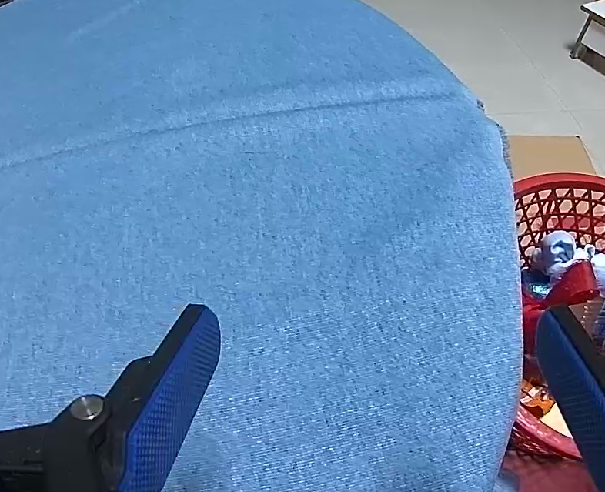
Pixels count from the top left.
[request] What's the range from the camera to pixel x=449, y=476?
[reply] I'd say 7.2 in.
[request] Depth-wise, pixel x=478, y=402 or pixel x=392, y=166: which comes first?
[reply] Pixel x=478, y=402.
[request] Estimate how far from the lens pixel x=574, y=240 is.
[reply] About 14.0 in.
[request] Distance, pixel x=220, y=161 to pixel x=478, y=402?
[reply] Looks like 8.8 in.
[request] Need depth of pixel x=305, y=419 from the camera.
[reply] About 8.2 in from the camera.
